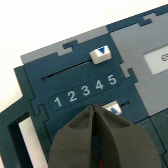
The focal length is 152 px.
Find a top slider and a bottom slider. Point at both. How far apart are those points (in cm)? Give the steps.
Top slider: at (100, 55), depth ≈ 14.7 cm
Bottom slider: at (115, 109), depth ≈ 14.5 cm
Offset in the image plane ≈ 5.4 cm
Depth offset = 14.7 - 14.5 = 0.2 cm
Distance = √(offset in the image plane² + depth offset²) = √(5.4² + 0.2²) = 5.4 cm
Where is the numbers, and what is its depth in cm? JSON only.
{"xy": [85, 91], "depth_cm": 15.4}
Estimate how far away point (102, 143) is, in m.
0.111
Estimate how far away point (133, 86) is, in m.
0.159
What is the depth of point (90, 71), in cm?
15.9
